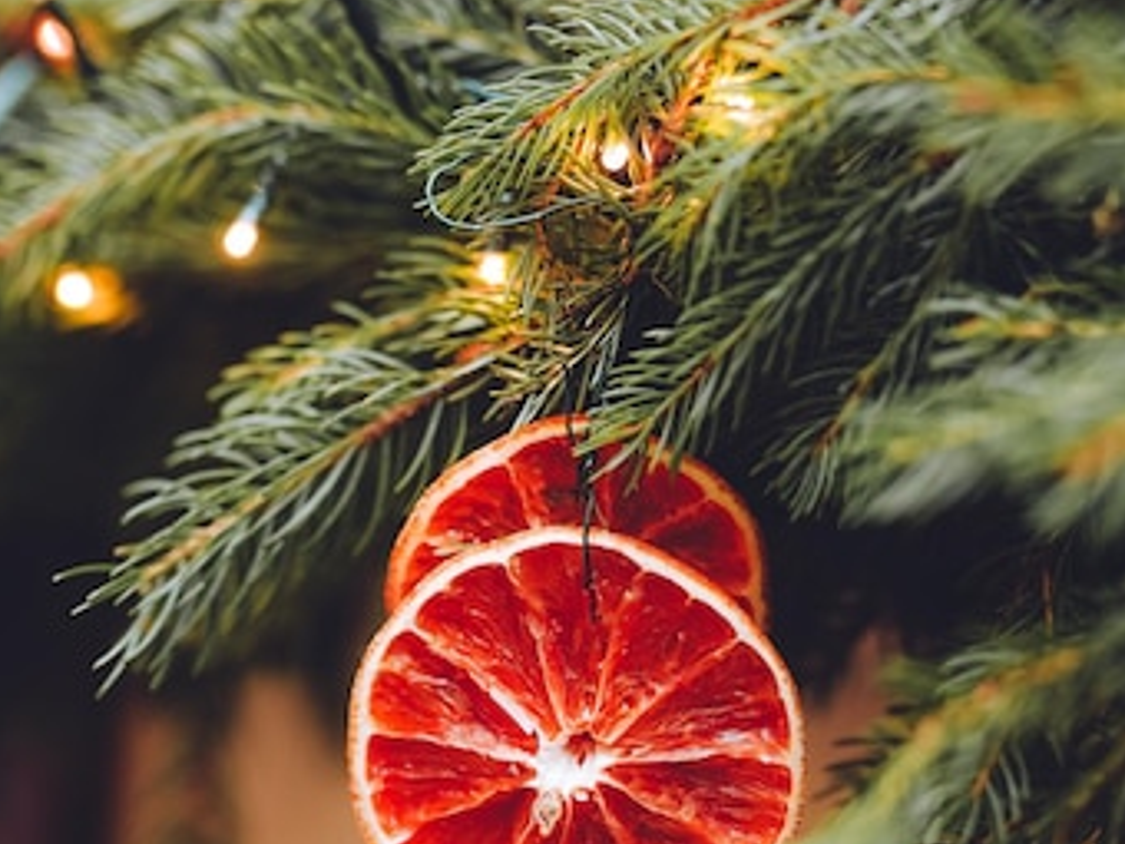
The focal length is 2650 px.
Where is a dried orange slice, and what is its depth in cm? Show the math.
Position in the image: (574, 749)
Opposite edges: (362, 660), (782, 842)
Apparent size = sqrt((782 - 362)^2 + (842 - 660)^2) = 458 px
True size: about 6.6 cm
Distance = focal length * true size / apparent size = 2650 * 6.6 / 458 = 38.2 cm
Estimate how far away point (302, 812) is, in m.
0.645
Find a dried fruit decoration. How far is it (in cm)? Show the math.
Position in the image: (580, 501)
Opposite edges: (421, 498), (752, 517)
Apparent size = sqrt((752 - 421)^2 + (517 - 498)^2) = 332 px
True size: about 4.8 cm
Distance = focal length * true size / apparent size = 2650 * 4.8 / 332 = 38.3 cm
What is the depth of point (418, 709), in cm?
38.0
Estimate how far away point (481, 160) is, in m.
0.379
